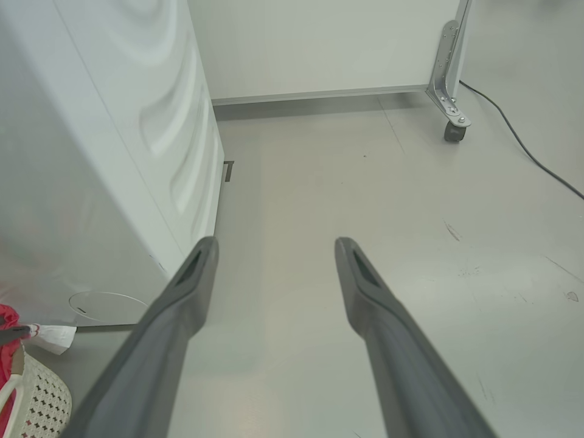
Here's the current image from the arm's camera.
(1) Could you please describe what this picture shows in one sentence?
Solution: Two grey gripper fingers reach out over a smooth pale floor, with a large white appliance-like object on the left, part of a pale basket holding something red in the lower left corner, and a white panel on a wheeled metal stand at the back.
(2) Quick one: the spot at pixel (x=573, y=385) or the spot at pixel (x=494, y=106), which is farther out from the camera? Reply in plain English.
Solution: The spot at pixel (x=494, y=106) is the farther one.
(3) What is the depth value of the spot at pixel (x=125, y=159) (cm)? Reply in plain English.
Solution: 28.1 cm or so.
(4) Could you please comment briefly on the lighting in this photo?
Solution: Bright and fairly even.
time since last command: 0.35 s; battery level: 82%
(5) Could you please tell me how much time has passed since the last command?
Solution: It has been 0.35 s since the last command.
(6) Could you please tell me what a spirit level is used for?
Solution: A spirit level is used to check whether a surface is perfectly horizontal or vertical.
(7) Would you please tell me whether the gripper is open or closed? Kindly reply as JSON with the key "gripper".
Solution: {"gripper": "open"}
